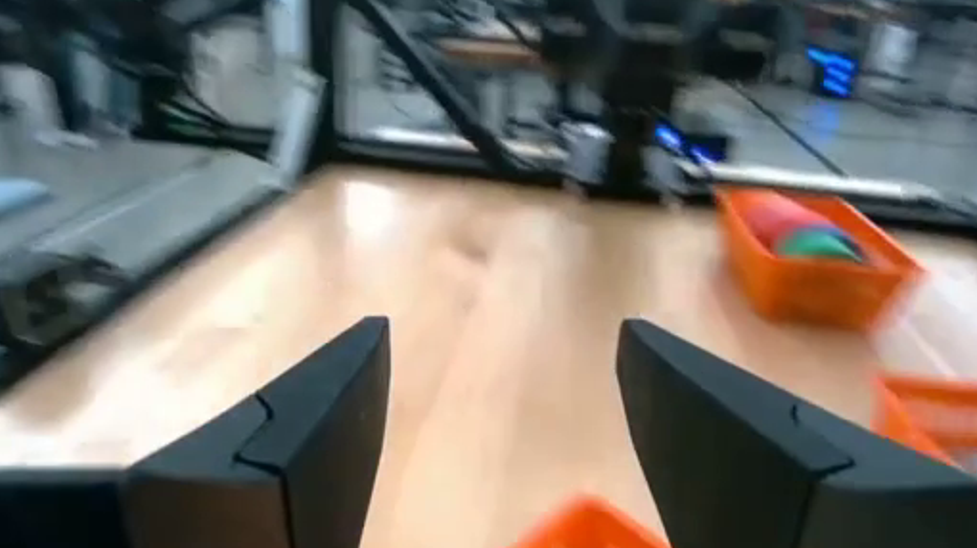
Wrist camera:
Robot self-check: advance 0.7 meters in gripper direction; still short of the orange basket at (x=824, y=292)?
No.
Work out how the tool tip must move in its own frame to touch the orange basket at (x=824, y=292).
The gripper should go 0.255 meters to the right, 0.132 meters down and 0.305 meters forward.
